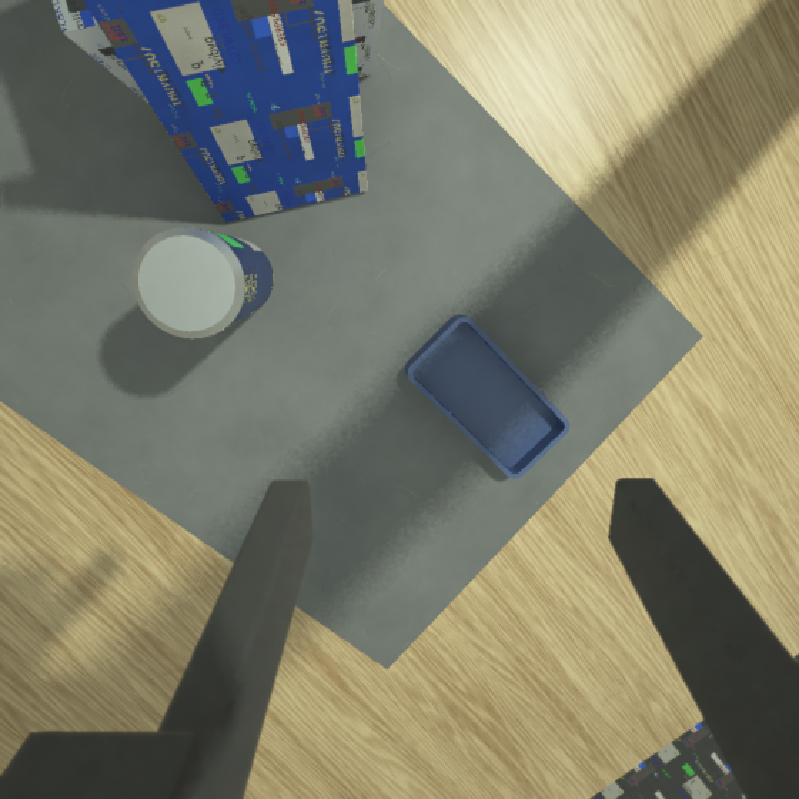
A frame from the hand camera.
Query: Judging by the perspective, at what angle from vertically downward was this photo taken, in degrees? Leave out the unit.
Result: 15
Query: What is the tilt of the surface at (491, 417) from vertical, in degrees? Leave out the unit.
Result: 90
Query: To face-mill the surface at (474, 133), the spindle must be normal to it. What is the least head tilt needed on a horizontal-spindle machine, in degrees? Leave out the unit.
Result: 90
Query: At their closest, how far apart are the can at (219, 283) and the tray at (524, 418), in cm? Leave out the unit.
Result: 11.0
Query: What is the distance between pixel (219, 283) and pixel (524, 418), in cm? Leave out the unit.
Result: 26.0
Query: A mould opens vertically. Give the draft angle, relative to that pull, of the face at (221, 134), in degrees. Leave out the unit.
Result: 22
